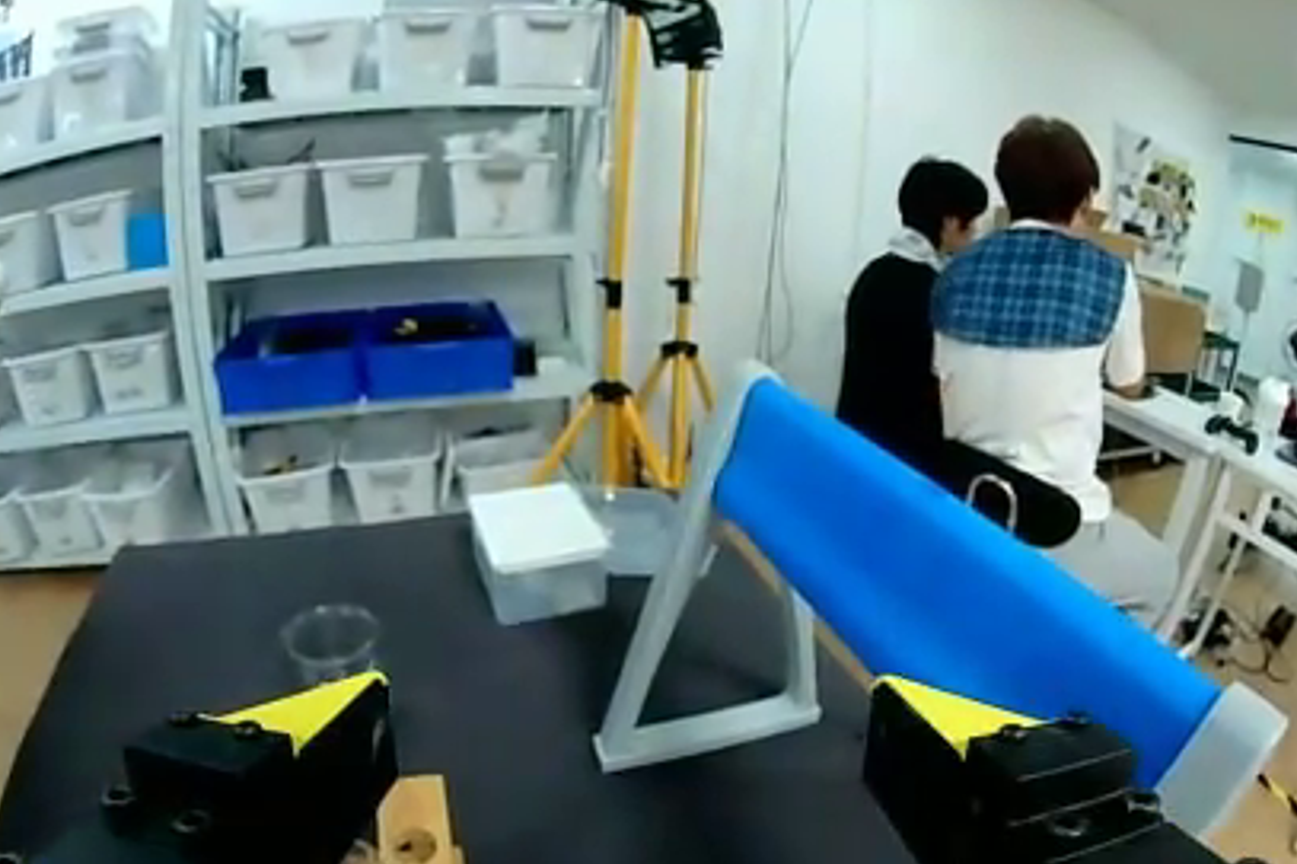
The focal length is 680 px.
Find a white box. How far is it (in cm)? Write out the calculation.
Pixel: (540, 546)
Opposite edges: (478, 563), (607, 542)
Span in pixels = √((607 − 478)² + (563 − 542)²) = 131 px
Real span ≈ 11.1 cm
Depth = focal length × real span ÷ span in pixels = 680 × 11.1 ÷ 131 = 57.6 cm
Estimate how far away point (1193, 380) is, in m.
2.806
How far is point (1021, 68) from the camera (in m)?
2.611
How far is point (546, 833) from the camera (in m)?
0.365
